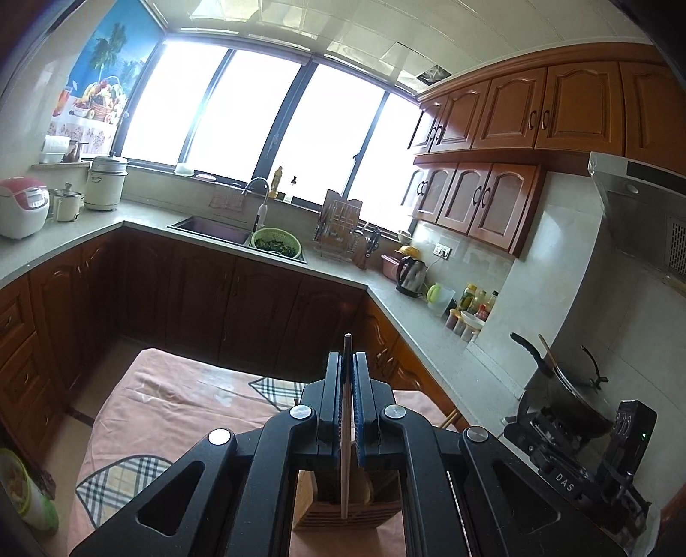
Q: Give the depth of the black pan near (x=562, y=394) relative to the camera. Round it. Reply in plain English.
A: I'd say 0.6 m.
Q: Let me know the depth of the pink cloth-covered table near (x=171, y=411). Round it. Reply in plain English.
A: Maybe 0.4 m.
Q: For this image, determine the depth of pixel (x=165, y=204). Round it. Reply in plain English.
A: The camera is 1.7 m from pixel (x=165, y=204).
